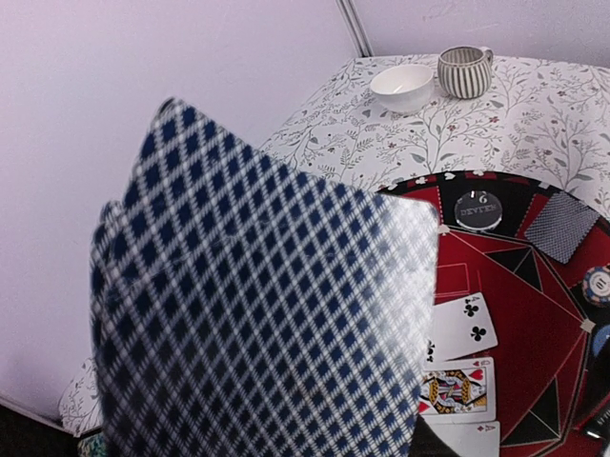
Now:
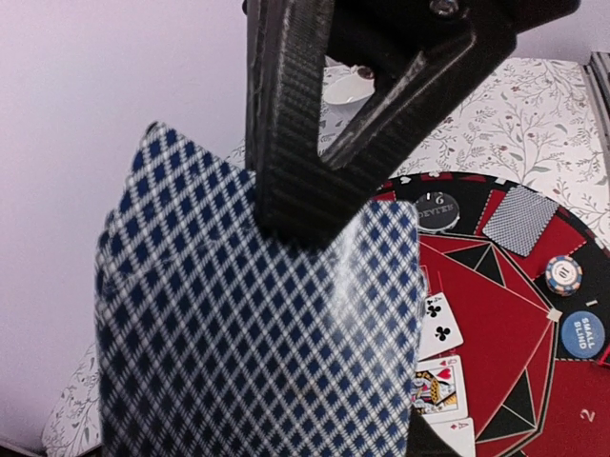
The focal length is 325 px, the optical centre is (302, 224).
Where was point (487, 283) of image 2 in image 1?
[525, 287]
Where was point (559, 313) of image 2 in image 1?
[593, 324]
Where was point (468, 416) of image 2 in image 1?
[496, 419]
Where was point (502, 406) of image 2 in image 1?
[530, 412]
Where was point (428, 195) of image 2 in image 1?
[472, 193]
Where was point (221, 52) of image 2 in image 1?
[267, 34]
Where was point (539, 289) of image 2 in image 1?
[575, 298]
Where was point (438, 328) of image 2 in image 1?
[474, 328]
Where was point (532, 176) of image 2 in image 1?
[575, 183]
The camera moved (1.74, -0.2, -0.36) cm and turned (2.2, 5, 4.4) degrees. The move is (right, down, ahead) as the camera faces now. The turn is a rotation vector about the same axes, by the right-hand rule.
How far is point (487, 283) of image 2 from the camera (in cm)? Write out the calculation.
Match in image 1: (525, 287)
Lens distortion: too large to triangulate
Depth by eye ≈ 29.6 cm
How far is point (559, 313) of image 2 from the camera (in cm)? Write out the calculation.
Match in image 1: (593, 324)
Lens distortion: too large to triangulate
Depth by eye ≈ 23.8 cm
